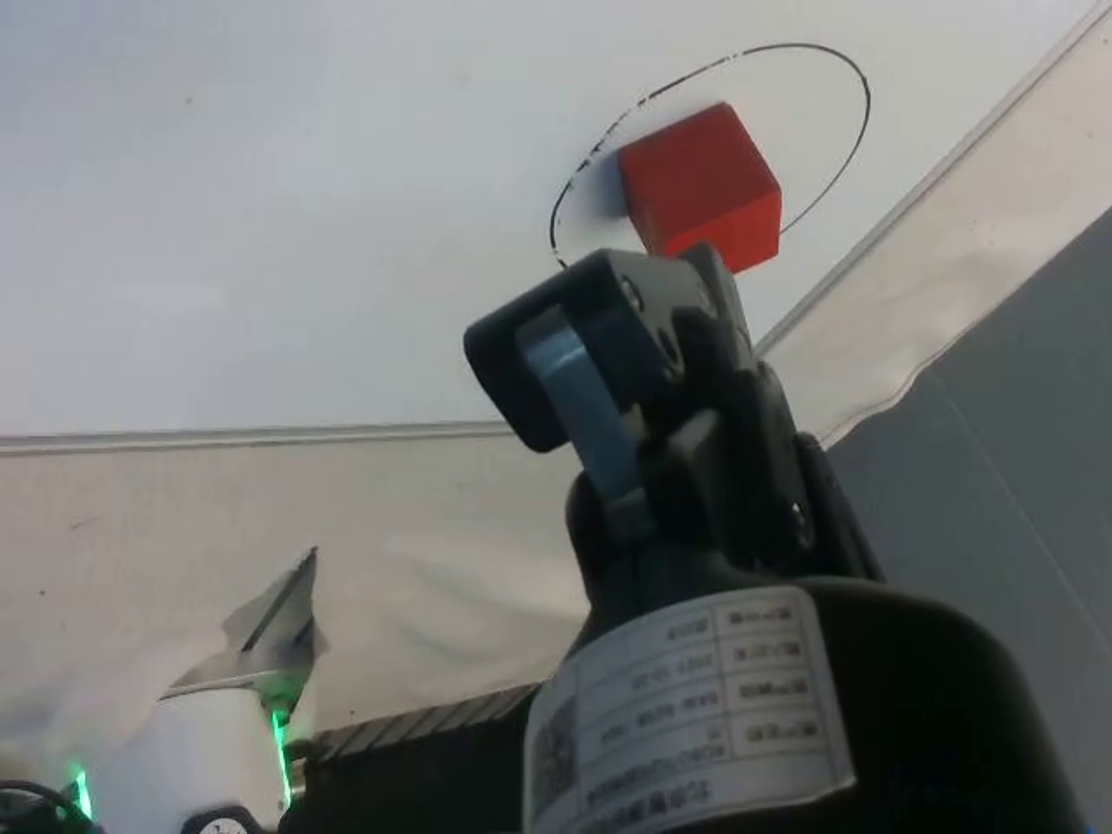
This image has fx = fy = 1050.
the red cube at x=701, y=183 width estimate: 61 mm
